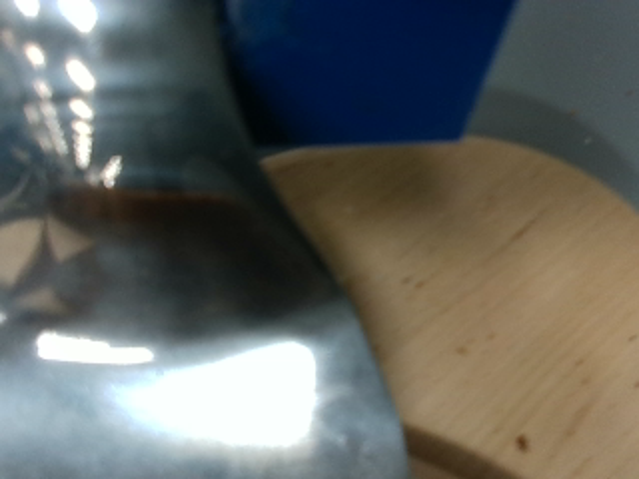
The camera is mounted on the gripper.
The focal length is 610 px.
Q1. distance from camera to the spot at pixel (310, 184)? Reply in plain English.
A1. In this image, the depth of the spot at pixel (310, 184) is roughly 87 millimeters.

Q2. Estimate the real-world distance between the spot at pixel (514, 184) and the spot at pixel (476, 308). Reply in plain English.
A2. The spot at pixel (514, 184) and the spot at pixel (476, 308) sit about 20 millimeters from each other.

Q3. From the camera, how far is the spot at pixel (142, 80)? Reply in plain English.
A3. The distance between the lens and the spot at pixel (142, 80) is 71 millimeters.

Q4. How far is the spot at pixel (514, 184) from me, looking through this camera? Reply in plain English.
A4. The range from the camera to the spot at pixel (514, 184) is 95 millimeters.

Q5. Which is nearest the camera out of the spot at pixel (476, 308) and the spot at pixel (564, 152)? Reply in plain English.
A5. The nearer to the camera, of the spot at pixel (476, 308) and the spot at pixel (564, 152), is the spot at pixel (476, 308).

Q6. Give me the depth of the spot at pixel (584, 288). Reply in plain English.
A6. From the lens, the spot at pixel (584, 288) is about 99 millimeters away.

